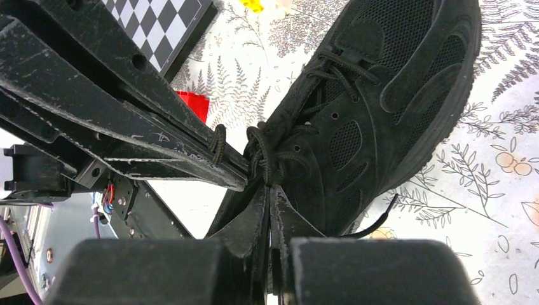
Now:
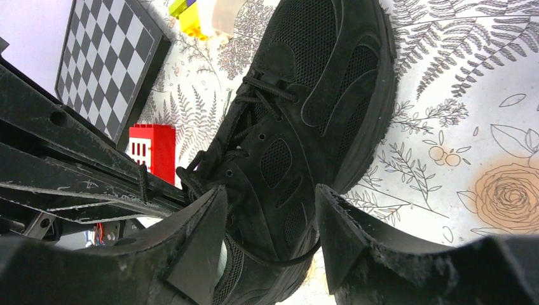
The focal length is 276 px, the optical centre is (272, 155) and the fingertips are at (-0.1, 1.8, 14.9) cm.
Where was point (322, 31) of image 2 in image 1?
[418, 13]
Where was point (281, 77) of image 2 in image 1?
[363, 57]
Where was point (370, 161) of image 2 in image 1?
[429, 158]
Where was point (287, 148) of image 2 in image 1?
[359, 131]
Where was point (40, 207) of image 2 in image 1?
[99, 154]
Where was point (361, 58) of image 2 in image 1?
[451, 49]
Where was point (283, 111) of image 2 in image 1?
[362, 92]
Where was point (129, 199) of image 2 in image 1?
[197, 159]
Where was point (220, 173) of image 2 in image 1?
[287, 147]
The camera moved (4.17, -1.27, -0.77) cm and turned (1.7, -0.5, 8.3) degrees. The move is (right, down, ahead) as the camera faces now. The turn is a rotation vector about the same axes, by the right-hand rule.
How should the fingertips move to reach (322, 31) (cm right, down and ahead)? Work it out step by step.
Match in image 1: (418, 13)
Lens distortion: small
Corrected for the turn = (418, 13) rotated by (-1.7, 0.5, -8.3) degrees = (398, 3)
Disparity in x = 398 - 322 = 76 px
Pixels from centre = 398 - 272 = 126 px
Depth = (focal length × move right - pixels from centre × move ahead) / disparity = (276 × 4.17 - 126 × (-0.77)) / 76 = (1150.92 - (-97.02)) / 76 = 1247.94 / 76 = 16.4 cm
Right of the camera = (x - centre x) × depth / focal length = (322 - 272) × 16.4 / 276 = 3.0 cm
Down from the camera = (y - centre y) × depth / focal length = (31 - 155) × 16.4 / 276 = -7.4 cm
Offset = (right, down, depth) - fingertips = (3.0, -7.4, 16.4) - (-0.1, 1.8, 14.9) = (3.1, -9.2, 1.5) cm
Between the fingers? no
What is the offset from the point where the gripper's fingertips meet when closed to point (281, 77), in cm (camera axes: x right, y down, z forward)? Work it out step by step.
Match in image 1: (363, 57)
Lens distortion: small
Corrected for the turn = (363, 57) rotated by (-1.7, 0.5, -8.3) degrees = (350, 54)
Disparity in x = 350 - 281 = 69 px
Pixels from centre = 350 - 272 = 78 px
Depth = (focal length × move right - pixels from centre × move ahead) / disparity = (276 × 4.17 - 78 × (-0.77)) / 69 = (1150.92 - (-60.06)) / 69 = 1210.98 / 69 = 17.6 cm
Right of the camera = (x - centre x) × depth / focal length = (281 - 272) × 17.6 / 276 = 0.6 cm
Down from the camera = (y - centre y) × depth / focal length = (77 - 155) × 17.6 / 276 = -5.0 cm
Offset = (right, down, depth) - fingertips = (0.6, -5.0, 17.6) - (-0.1, 1.8, 14.9) = (0.7, -6.8, 2.7) cm
Between the fingers? no
